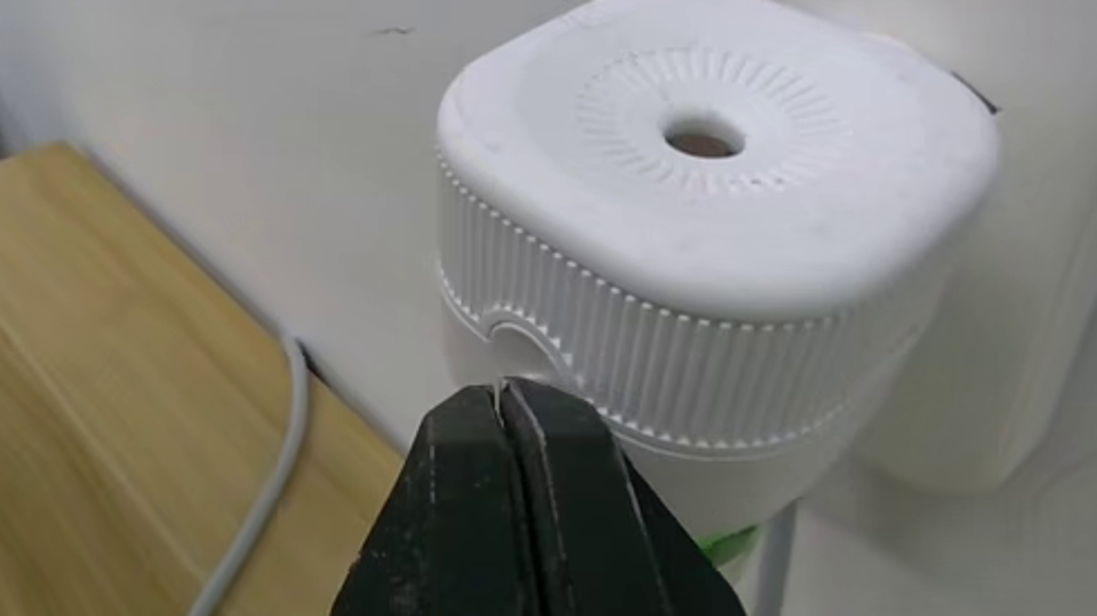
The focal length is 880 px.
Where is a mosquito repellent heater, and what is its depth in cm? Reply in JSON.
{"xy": [710, 191], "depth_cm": 9.0}
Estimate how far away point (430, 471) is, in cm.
7.8
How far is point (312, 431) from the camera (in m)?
0.404
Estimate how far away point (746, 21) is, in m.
0.113
